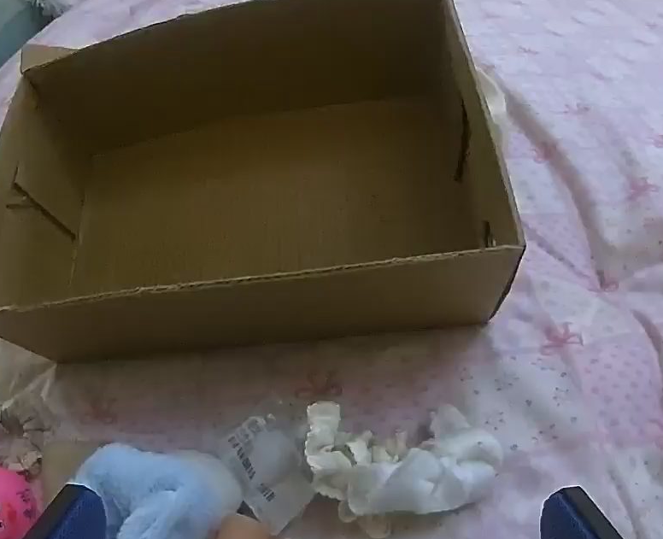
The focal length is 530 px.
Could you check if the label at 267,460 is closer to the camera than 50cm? yep
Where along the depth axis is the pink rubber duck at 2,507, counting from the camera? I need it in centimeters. 20.7cm
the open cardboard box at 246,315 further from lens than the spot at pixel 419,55 nope
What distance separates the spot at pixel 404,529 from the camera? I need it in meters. 0.204m
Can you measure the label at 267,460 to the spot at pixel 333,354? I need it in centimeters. 7.4cm
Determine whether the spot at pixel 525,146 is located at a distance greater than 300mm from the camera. yep
